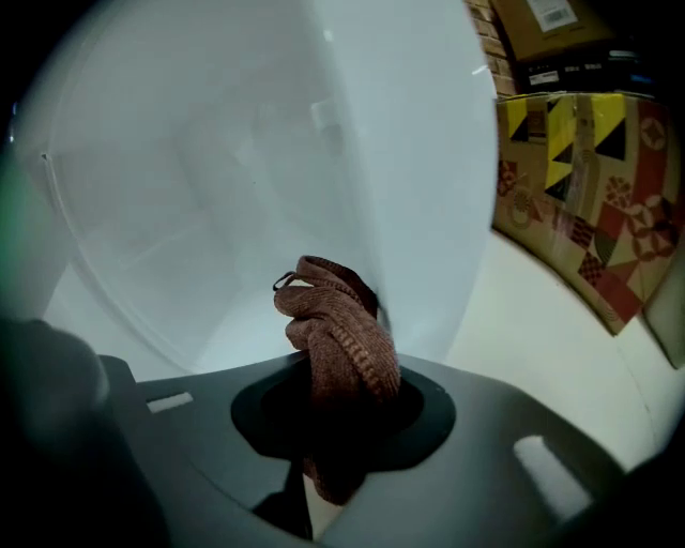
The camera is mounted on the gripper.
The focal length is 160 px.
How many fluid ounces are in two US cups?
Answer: 16 fluid ounces
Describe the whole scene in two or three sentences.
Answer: A dark gray gripper holds a bunched brown cloth in front of a large, smooth white surface that looks like part of an appliance or tub. On the right, a patterned cardboard box stands on a pale floor with other boxes on top of it. The corners of the wide-angle view are dark.
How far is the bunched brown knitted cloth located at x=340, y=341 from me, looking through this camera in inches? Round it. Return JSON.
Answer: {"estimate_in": 3}
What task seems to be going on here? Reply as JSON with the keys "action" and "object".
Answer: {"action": "holding or moving", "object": "brown cloth"}
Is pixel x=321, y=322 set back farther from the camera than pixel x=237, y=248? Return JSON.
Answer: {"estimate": false}
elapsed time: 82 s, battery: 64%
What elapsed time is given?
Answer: The elapsed time given is 82 s.
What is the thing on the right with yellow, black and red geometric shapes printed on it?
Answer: It is a cardboard box.
